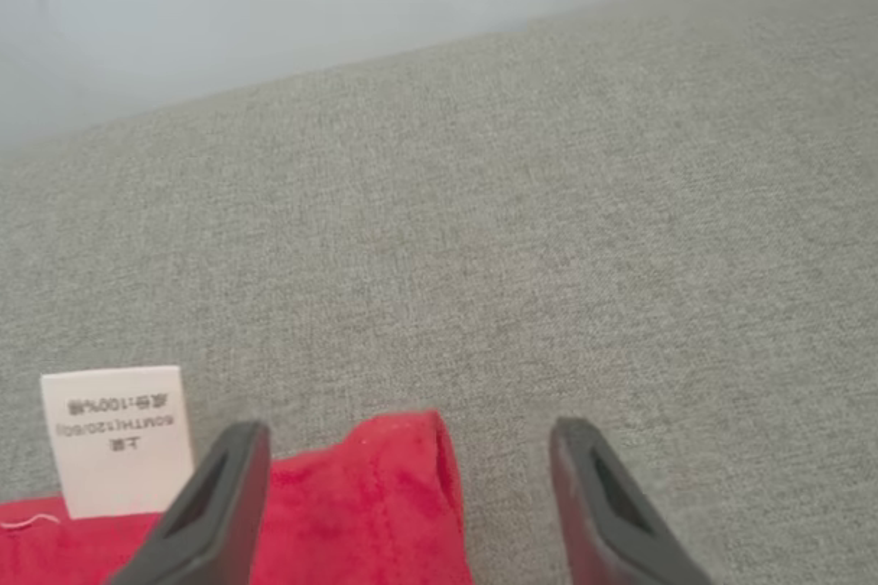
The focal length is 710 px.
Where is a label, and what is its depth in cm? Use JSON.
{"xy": [119, 438], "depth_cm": 13.0}
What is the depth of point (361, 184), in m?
0.20
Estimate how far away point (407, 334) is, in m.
0.17
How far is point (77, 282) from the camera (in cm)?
18.8
